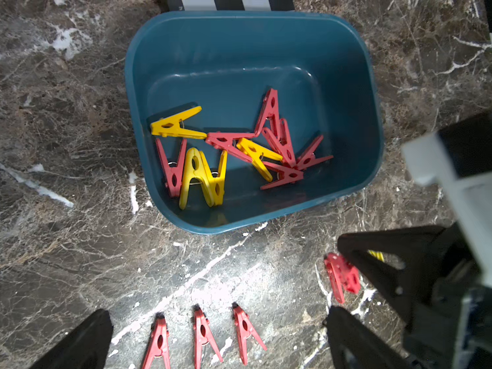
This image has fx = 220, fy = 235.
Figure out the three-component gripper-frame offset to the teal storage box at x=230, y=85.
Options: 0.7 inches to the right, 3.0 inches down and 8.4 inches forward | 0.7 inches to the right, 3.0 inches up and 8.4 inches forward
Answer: 0.7 inches to the right, 3.0 inches up and 8.4 inches forward
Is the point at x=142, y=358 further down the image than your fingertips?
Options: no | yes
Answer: yes
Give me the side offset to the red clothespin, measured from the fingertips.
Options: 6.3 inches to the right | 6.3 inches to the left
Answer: 6.3 inches to the right
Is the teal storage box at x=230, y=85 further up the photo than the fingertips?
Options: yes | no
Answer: yes
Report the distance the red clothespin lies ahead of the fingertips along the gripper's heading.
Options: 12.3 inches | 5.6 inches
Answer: 5.6 inches
